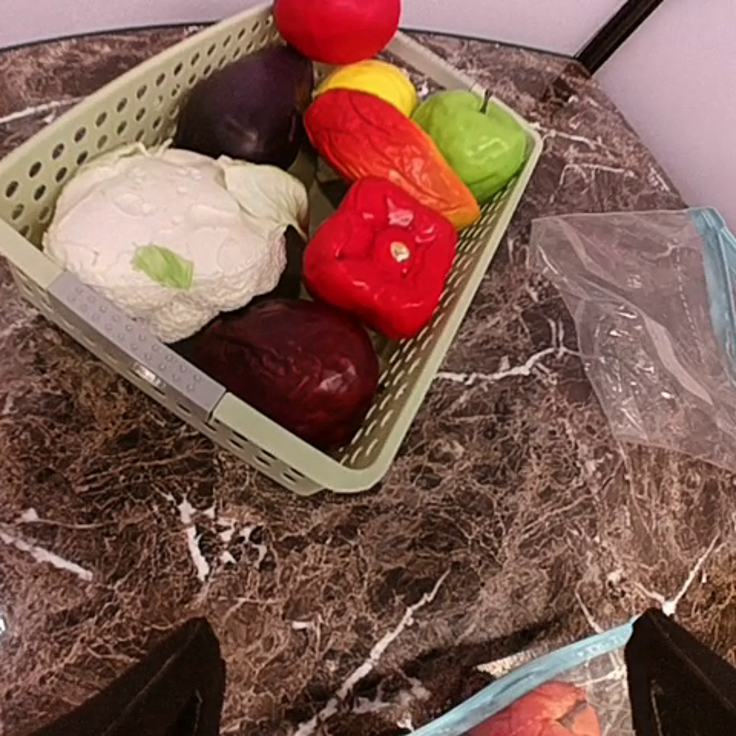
Find the left/right offset of the red pepper located at 377,259 relative to the tips of the gripper. No need to be exact. Say it as you would aloud.
Two centimetres left

In the direction the gripper is pointing, how far off is the dark red vegetable located at 241,114? No need to be exact. Say it as you would aloud.
Twenty-two centimetres

Should the hand be moved left or right to match up with the dark red vegetable located at 241,114?
Left

Tell me how far into the scene the red pepper located at 377,259 sits, measured from the camera. No need to be exact. Say it as you would aloud.
Twenty-four centimetres

As viewed from the wrist camera, by how much is the red pepper located at 377,259 above or below the gripper's line? No need to be exact. Say it as you would aloud.
Four centimetres up

